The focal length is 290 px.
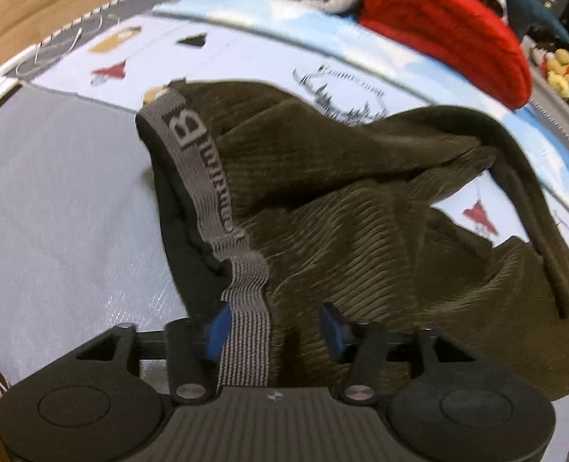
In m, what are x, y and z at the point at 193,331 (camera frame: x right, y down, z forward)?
(-0.030, 0.033, 0.089)

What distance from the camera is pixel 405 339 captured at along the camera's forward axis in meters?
0.089

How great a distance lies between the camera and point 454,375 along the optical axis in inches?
2.35

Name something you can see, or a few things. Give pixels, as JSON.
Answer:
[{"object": "grey bed cover", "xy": [65, 212]}]

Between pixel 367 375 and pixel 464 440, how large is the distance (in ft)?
0.109

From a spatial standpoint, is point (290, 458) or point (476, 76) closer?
point (290, 458)

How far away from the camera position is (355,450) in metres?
0.042

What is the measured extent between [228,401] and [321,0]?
83.0 cm

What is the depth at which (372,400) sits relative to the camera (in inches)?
2.23

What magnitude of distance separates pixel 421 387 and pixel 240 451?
0.044 meters

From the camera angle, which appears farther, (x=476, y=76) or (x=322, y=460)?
(x=476, y=76)

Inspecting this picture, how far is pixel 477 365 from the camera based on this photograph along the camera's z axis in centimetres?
6.2

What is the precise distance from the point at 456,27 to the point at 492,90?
211 mm

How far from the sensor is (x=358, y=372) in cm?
6.8

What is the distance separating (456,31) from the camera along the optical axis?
1.624ft

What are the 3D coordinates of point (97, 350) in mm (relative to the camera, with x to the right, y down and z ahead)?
(-60, 38, 74)

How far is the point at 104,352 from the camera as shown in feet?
0.249
